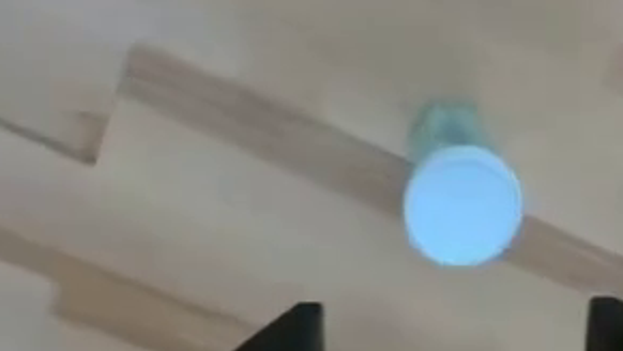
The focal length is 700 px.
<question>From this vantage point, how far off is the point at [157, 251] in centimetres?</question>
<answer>23.3</answer>
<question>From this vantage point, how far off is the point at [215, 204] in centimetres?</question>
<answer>22.4</answer>
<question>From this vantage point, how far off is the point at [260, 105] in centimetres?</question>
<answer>21.2</answer>
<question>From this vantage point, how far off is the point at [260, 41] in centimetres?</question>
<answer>20.6</answer>
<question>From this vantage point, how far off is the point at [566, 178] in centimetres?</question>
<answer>20.2</answer>
